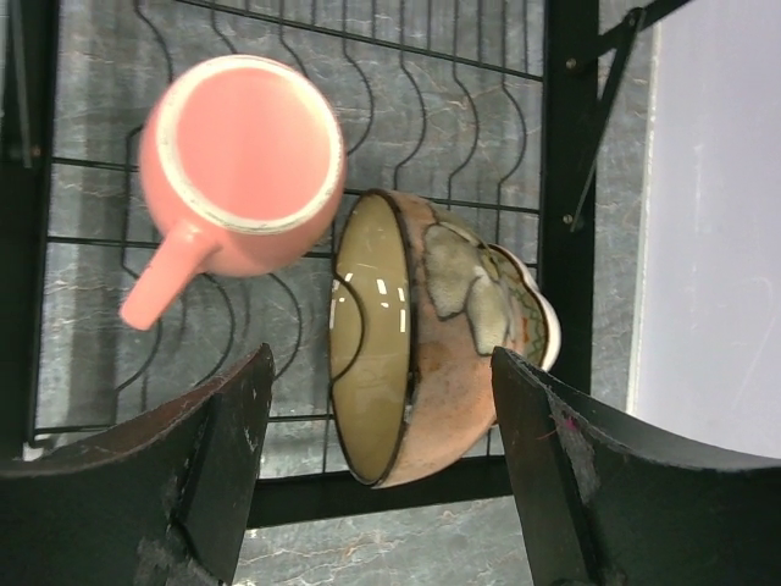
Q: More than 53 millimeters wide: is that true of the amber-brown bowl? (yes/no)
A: Yes.
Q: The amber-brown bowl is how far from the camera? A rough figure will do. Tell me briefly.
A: Maybe 160 millimeters.
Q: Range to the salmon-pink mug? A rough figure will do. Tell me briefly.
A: Roughly 152 millimeters from the viewpoint.
